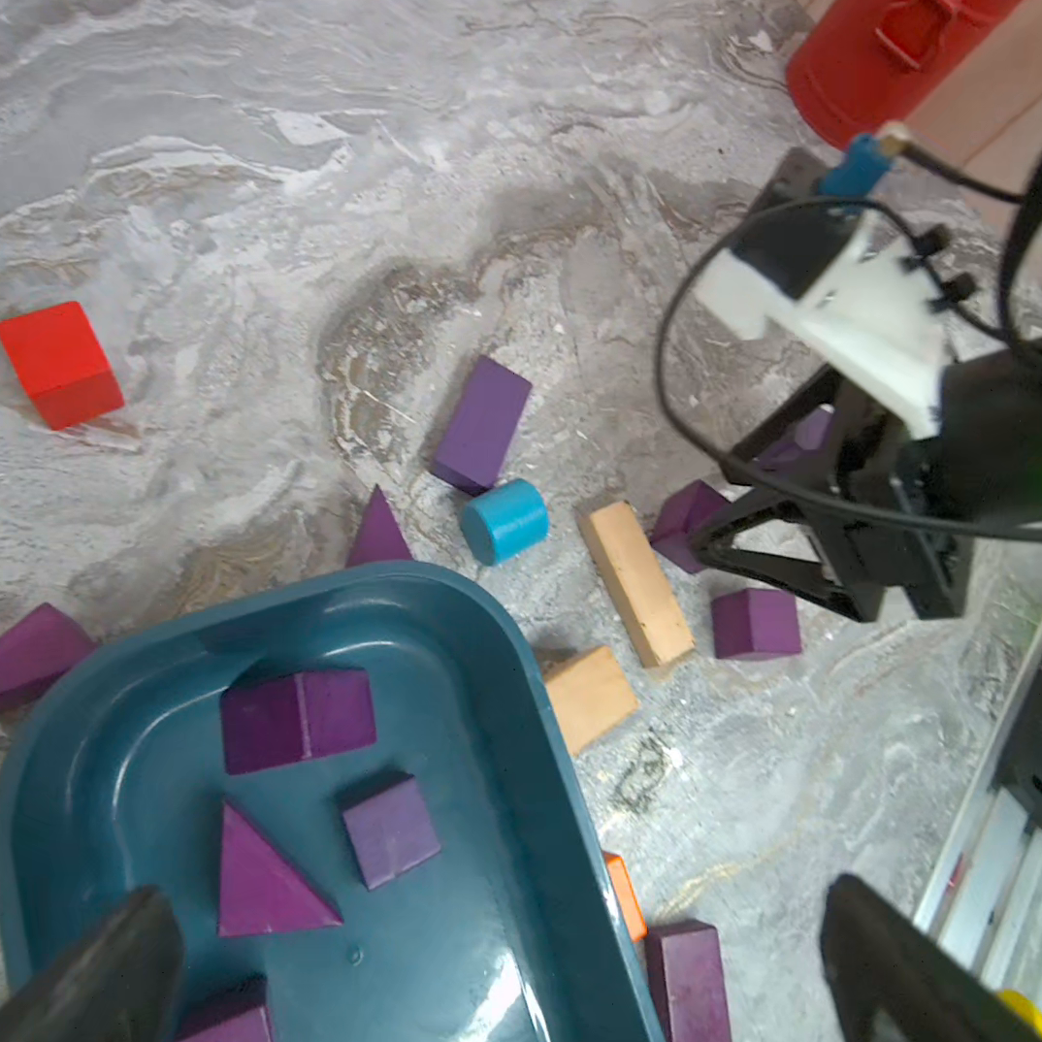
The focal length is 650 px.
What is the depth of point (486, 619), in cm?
23.1
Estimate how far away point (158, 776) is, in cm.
23.7
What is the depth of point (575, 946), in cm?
23.8
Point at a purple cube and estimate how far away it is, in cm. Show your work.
Position in the image: (389, 824)
Edges: (371, 797), (410, 870)
Size in the image = √((410 − 371)² + (870 − 797)²) = 83 px
Real size ≈ 2.9 cm
Depth = focal length × real size / size in the image = 650 × 2.9 / 83 = 22.7 cm
